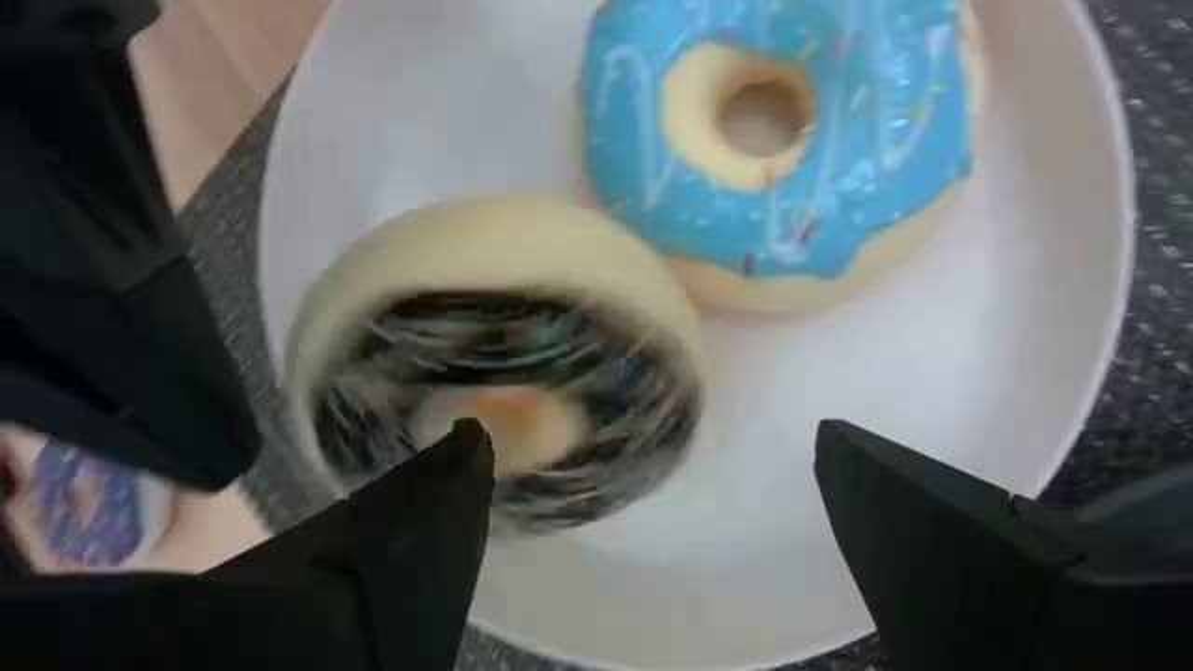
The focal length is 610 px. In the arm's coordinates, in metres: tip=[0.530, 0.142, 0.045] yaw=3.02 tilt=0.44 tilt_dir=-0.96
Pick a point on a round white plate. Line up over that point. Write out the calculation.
Round white plate: at (1009, 373)
Spot straight below the gripper: (667, 434)
Gap right in the picture ≈ 0.066 m
Gap up in the picture ≈ 0.012 m
Picture right, in the arm's axes = (cos(yaw), sin(yaw)) = (cos(3.02), sin(3.02)) = (-0.993, 0.121)
Picture up, in the arm's axes = (-sin(yaw), cos(yaw)) = (-0.121, -0.993)
Move = gap right × picture right + gap up × picture up = 0.066 × (-0.993, 0.121) + 0.012 × (-0.121, -0.993) = (-0.067, -0.004) m
Goal = tip + move = (0.530, 0.142) + (-0.067, -0.004) = (0.463, 0.138) m
Length of the move = √((-0.067)² + (-0.004)²) = 0.067 m
Lined up before the move (within 0.02 m)? 0.067 ≥ 0.02, so no
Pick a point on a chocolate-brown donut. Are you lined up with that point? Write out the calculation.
Chocolate-brown donut: at (496, 381)
Spot straight below the gripper: (667, 434)
Gap right in the picture ≈ -0.025 m
Gap up in the picture ≈ 0.012 m
Picture right, in the arm's axes = (cos(yaw), sin(yaw)) = (cos(3.02), sin(3.02)) = (-0.993, 0.121)
Picture up, in the arm's axes = (-sin(yaw), cos(yaw)) = (-0.121, -0.993)
Move = gap right × picture right + gap up × picture up = -0.025 × (-0.993, 0.121) + 0.012 × (-0.121, -0.993) = (0.023, -0.015) m
Goal = tip + move = (0.530, 0.142) + (0.023, -0.015) = (0.553, 0.127) m
Length of the move = √(0.023² + (-0.015)²) = 0.027 m
Lined up (within 0.02 m)? 0.027 ≥ 0.02, so no
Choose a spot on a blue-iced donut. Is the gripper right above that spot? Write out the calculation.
Blue-iced donut: at (774, 138)
Spot straight below the gripper: (667, 434)
Gap right in the picture ≈ 0.019 m
Gap up in the picture ≈ 0.059 m
Picture right, in the arm's axes = (cos(yaw), sin(yaw)) = (cos(3.02), sin(3.02)) = (-0.993, 0.121)
Picture up, in the arm's axes = (-sin(yaw), cos(yaw)) = (-0.121, -0.993)
Move = gap right × picture right + gap up × picture up = 0.019 × (-0.993, 0.121) + 0.059 × (-0.121, -0.993) = (-0.026, -0.056) m
Goal = tip + move = (0.530, 0.142) + (-0.026, -0.056) = (0.504, 0.086) m
Length of the move = √((-0.026)² + (-0.056)²) = 0.062 m
Lined up (within 0.02 m)? 0.062 ≥ 0.02, so no
